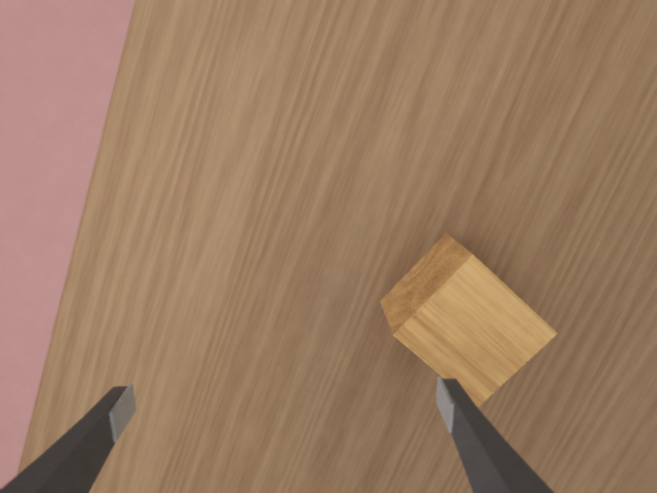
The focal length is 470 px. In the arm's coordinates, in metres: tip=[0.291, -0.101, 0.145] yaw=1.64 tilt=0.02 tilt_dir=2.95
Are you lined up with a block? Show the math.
Block: pixel (464, 319)
Going straight down, the gripper lands at: (297, 288)
Offset right in the image ≈ 0.072 m
Offset up in the image ≈ -0.002 m
Image right, in the arm's axes = (cos(yaw), sin(yaw)) = (cos(1.64), sin(1.64)) = (-0.069, 0.998)
Image up, in the arm's axes = (-sin(yaw), cos(yaw)) = (-0.998, -0.069)
Move = offset right × image right + offset up × image up = 0.072 × (-0.069, 0.998) + (-0.002) × (-0.998, -0.069) = (-0.003, 0.072) m
Target = tip + move = (0.291, -0.101) + (-0.003, 0.072) = (0.288, -0.029) m
Length of the move = √((-0.003)² + 0.072²) = 0.072 m
Lined up (within 0.02 m)? 0.072 ≥ 0.02, so no
